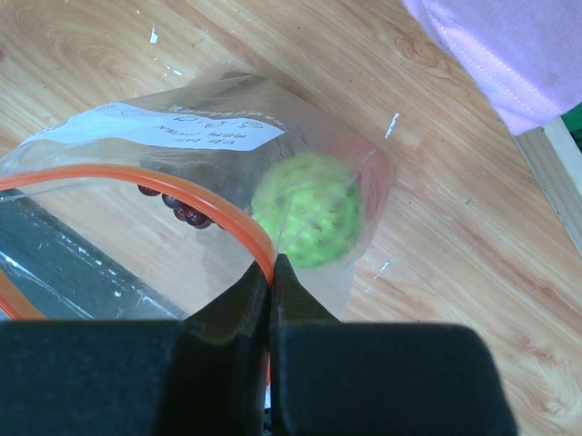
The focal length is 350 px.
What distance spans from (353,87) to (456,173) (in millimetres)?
132

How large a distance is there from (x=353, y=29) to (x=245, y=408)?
0.35 metres

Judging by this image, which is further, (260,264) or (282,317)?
(260,264)

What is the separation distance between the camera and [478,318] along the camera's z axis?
369 mm

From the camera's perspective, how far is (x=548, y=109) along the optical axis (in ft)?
0.46

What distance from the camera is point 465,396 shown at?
2.9 cm

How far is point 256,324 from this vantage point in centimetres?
7.9

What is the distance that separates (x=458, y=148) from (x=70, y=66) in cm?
40.4

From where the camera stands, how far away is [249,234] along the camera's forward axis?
12.8 cm

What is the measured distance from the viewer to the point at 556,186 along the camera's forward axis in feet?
1.03

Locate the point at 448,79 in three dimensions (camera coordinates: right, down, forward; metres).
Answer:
(0.152, -0.129, 0.332)

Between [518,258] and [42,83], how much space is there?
52.8 cm

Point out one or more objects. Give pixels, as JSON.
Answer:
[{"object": "zipper", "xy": [182, 189]}, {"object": "green ball", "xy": [310, 209]}]

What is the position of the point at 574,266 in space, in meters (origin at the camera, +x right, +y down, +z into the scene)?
(0.286, 0.051, 0.350)

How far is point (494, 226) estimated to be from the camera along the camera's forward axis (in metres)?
0.35

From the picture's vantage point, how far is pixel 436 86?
33.4cm

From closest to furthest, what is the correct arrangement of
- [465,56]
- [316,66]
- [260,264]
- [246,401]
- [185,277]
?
[246,401] → [260,264] → [465,56] → [316,66] → [185,277]

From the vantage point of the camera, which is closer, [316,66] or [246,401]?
[246,401]
